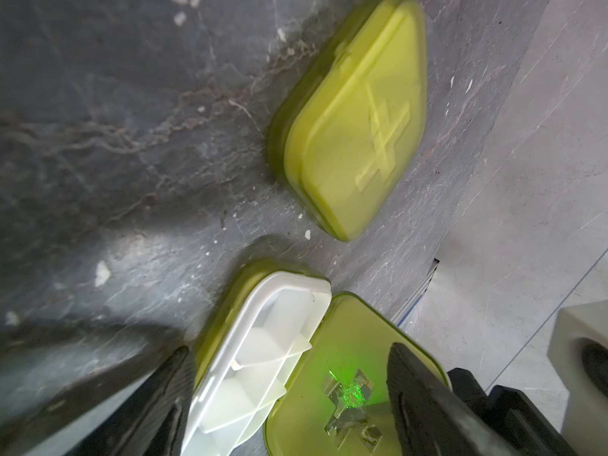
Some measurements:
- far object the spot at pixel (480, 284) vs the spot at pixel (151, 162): the spot at pixel (480, 284)
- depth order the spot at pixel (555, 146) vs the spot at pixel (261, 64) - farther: the spot at pixel (555, 146)
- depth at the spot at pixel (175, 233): 7.4 centimeters
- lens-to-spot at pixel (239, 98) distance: 7.0 centimeters
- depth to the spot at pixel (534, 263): 43.5 centimeters
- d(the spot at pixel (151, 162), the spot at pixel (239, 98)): 2.9 centimeters
